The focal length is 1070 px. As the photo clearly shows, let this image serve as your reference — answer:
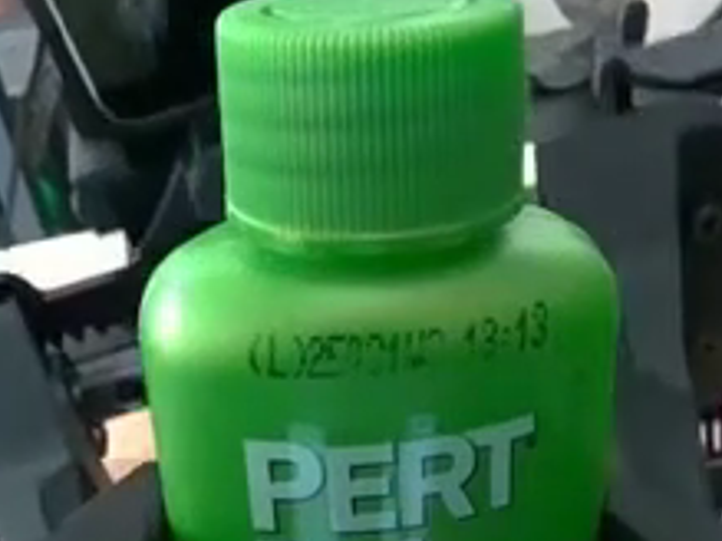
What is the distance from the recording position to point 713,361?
174 mm

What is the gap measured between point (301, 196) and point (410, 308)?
12 mm

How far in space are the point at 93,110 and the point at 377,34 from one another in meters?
0.103

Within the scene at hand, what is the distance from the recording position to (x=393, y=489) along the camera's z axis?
0.082 metres

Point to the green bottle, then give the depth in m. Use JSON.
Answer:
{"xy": [374, 443], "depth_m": 0.080}

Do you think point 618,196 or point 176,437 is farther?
point 618,196

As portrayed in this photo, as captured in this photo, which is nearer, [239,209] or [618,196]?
[239,209]

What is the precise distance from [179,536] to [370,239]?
0.032 m

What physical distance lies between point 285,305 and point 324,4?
24mm

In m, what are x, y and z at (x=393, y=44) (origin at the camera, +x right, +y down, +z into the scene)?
(0.002, -0.016, 0.076)

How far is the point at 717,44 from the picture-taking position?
0.171 meters

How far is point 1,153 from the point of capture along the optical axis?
5.824 ft

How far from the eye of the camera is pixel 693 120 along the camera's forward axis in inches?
6.12

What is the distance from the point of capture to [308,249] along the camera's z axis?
8.1cm

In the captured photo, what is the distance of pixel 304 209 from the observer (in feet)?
0.263

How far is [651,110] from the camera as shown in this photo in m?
0.157

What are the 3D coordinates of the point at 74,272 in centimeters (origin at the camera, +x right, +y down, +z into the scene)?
(-20.4, 0.2, 74.8)
